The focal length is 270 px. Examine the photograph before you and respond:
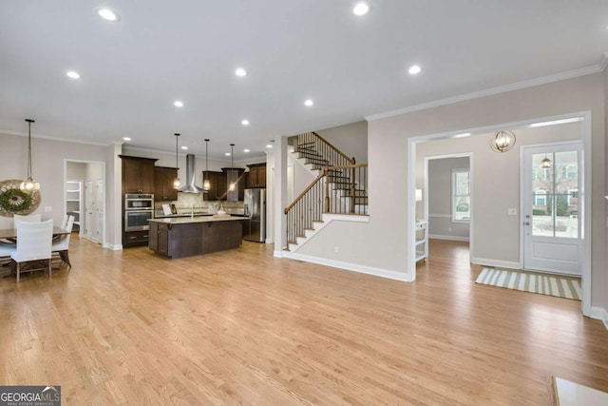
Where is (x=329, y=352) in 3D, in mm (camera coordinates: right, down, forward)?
(230, 1364, 2496)

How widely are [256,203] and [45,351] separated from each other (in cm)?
655

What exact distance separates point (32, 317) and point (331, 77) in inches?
180

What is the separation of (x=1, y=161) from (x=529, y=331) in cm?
991

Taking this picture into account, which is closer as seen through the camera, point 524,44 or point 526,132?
point 524,44

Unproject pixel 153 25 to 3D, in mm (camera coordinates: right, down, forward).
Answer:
(-1325, -1563, 2402)

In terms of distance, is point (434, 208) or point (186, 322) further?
point (434, 208)

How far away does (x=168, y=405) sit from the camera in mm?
1845

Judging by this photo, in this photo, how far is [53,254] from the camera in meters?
6.60

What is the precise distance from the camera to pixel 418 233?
20.6ft

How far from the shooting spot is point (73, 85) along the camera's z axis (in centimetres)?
369

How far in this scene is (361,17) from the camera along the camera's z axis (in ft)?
7.52

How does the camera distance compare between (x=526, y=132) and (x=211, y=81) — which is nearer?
(x=211, y=81)

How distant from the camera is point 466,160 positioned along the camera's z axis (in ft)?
29.0

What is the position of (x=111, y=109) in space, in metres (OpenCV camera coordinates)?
(-3.33, -1.61, 4.72)

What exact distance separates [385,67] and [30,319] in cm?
500

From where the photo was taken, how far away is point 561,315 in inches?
129

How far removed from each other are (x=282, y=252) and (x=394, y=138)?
3.58 m

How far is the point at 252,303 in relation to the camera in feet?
12.0

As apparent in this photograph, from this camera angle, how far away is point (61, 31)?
2.50 meters

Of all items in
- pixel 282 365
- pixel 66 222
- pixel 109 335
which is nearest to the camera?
pixel 282 365

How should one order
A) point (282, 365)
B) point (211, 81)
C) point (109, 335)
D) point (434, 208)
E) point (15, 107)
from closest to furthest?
point (282, 365) → point (109, 335) → point (211, 81) → point (15, 107) → point (434, 208)

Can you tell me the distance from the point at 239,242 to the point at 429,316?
5.63 metres
